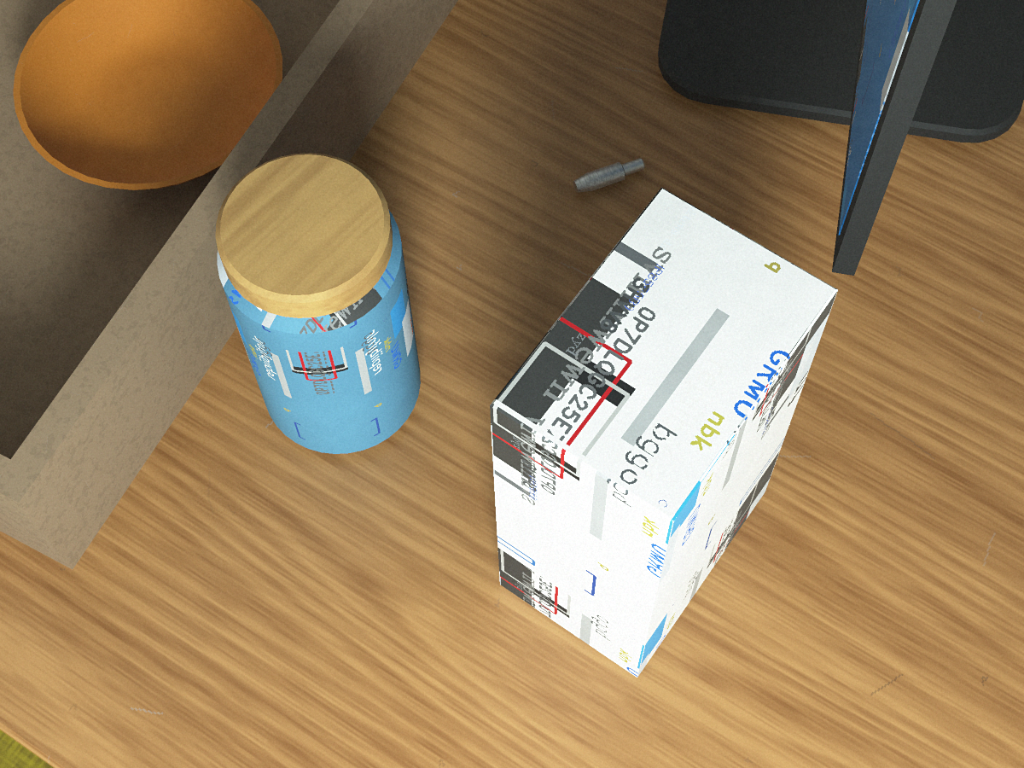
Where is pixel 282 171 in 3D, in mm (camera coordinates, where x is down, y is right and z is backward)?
(-76, -82, -566)

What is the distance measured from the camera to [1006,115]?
72.3 centimetres

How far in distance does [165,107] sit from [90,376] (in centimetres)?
18.5

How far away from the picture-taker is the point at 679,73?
0.735 m

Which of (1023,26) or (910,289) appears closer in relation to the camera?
(910,289)

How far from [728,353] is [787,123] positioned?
27.7 centimetres

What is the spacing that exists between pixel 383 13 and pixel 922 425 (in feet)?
0.958

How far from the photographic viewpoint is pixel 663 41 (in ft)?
2.438

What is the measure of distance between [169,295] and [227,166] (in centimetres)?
6.0

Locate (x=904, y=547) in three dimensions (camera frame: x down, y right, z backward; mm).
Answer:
(67, 160, -644)

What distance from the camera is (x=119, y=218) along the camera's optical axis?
71.3 cm

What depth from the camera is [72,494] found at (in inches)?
24.17

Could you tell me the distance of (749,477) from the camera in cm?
57.5

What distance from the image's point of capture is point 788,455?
0.662 metres

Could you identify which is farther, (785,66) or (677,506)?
(785,66)

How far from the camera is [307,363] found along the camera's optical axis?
581 mm

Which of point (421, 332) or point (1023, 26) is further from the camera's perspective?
point (1023, 26)
